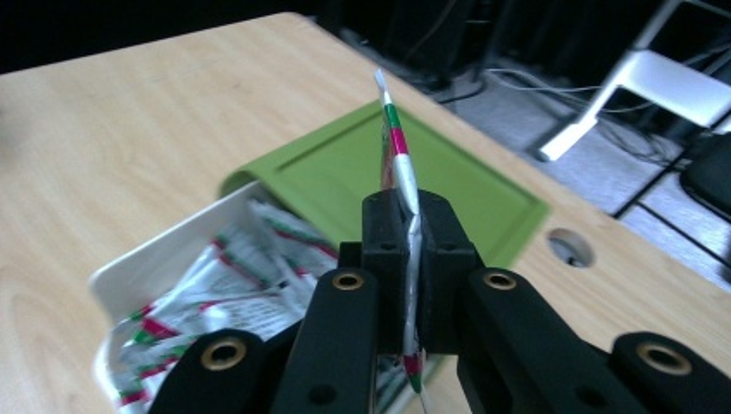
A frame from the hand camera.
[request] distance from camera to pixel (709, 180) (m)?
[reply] 0.870
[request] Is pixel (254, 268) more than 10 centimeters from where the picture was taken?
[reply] Yes.
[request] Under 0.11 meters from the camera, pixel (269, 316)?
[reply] No.
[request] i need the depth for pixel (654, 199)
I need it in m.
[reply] 1.528
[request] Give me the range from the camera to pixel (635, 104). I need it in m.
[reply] 1.912
